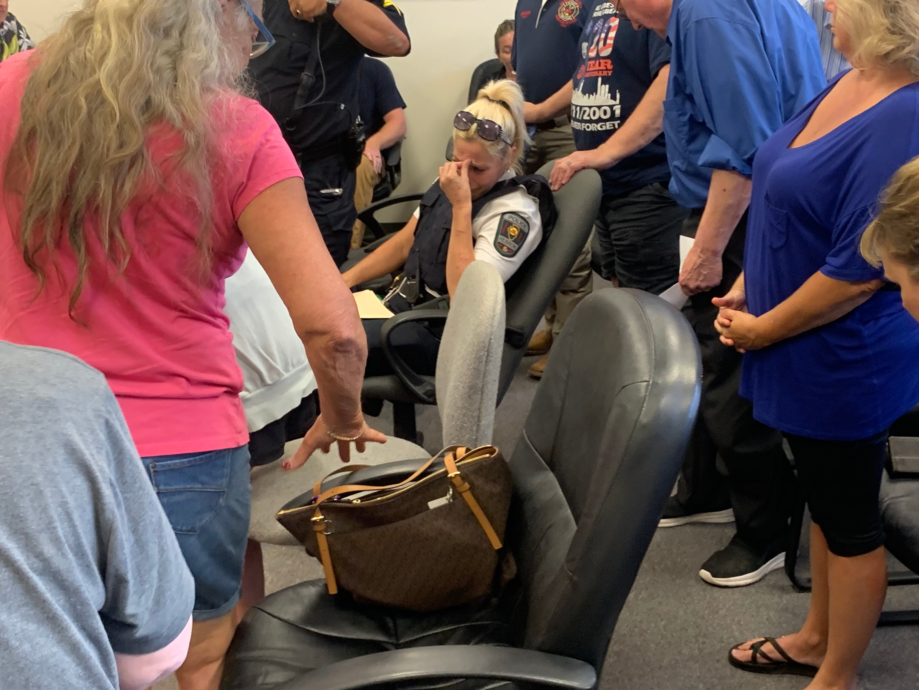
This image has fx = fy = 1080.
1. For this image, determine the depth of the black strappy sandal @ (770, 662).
It's about 229.6 cm away.
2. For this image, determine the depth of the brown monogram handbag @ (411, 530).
It's about 181.8 cm away.
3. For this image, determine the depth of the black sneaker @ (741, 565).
It's about 255.4 cm away.
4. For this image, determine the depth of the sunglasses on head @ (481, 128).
It's about 267.2 cm away.
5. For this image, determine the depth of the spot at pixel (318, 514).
It's about 185.7 cm away.
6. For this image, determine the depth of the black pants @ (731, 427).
It's about 247.7 cm away.
